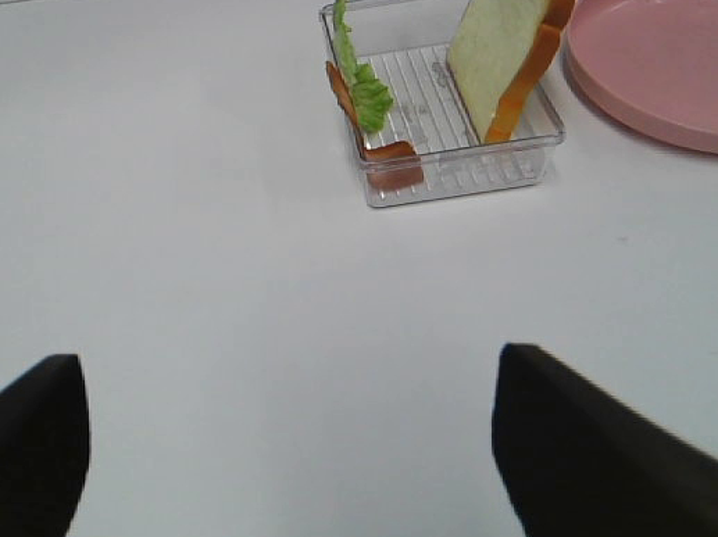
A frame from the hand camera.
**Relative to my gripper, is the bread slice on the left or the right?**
Right for the bread slice.

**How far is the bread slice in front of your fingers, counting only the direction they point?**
37.7cm ahead.

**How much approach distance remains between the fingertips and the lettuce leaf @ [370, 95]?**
Looks like 41.3cm.

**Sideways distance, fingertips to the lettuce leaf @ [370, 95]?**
Looks like 6.9cm right.

